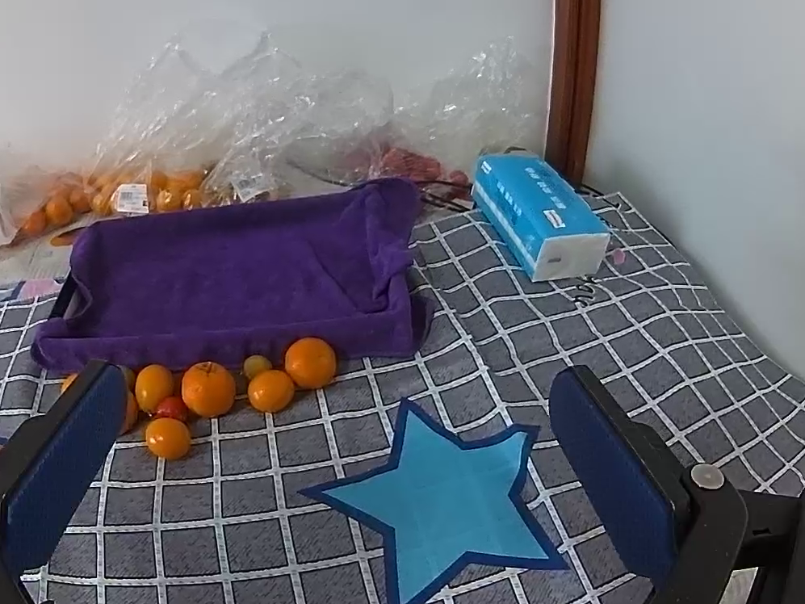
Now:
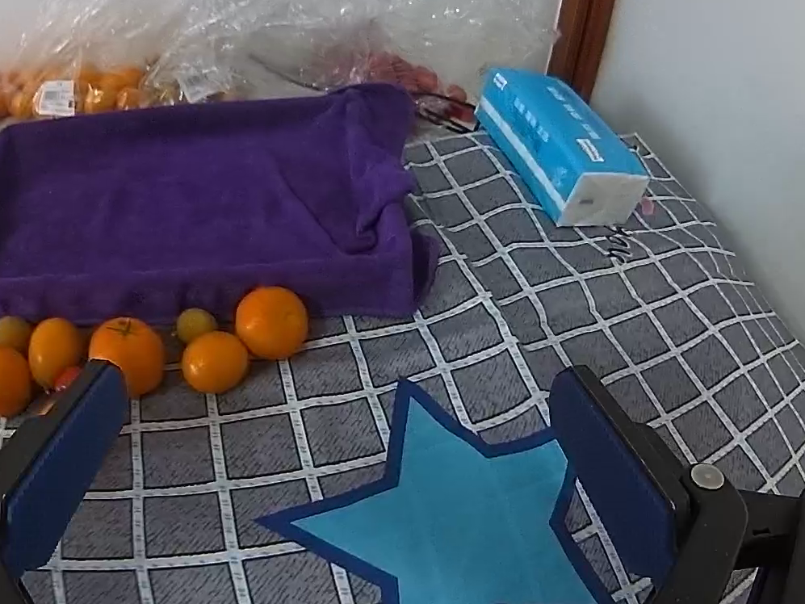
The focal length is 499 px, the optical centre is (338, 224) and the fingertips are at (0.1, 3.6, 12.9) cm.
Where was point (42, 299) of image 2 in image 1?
[143, 352]
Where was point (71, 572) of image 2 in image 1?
[167, 531]
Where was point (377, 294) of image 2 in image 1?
[385, 341]
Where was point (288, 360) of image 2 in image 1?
[322, 389]
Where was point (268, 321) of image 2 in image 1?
[306, 361]
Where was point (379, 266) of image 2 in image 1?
[385, 321]
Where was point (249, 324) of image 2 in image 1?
[294, 364]
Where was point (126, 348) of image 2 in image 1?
[209, 383]
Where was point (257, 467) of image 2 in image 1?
[299, 459]
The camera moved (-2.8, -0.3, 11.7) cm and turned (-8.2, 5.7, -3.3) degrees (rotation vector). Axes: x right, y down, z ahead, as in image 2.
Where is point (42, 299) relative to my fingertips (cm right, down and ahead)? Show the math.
Match in image 1: (143, 352)
Lens distortion: too large to triangulate
Depth ~ 25.3 cm
Right of the camera ~ -17.4 cm
Down from the camera ~ 4.4 cm
From the fingertips = (right, down, depth) - fingertips = (-17.4, 4.4, 25.3) - (0.1, 3.6, 12.9) = (-17.5, 0.8, 12.4) cm
Would the fingertips close on that exact spot? no
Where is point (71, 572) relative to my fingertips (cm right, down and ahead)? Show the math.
Match in image 1: (167, 531)
Lens distortion: too large to triangulate
Depth ~ 15.7 cm
Right of the camera ~ -11.9 cm
Down from the camera ~ 15.4 cm
From the fingertips = (right, down, depth) - fingertips = (-11.9, 15.4, 15.7) - (0.1, 3.6, 12.9) = (-12.0, 11.8, 2.8) cm
Would the fingertips close on that exact spot? no
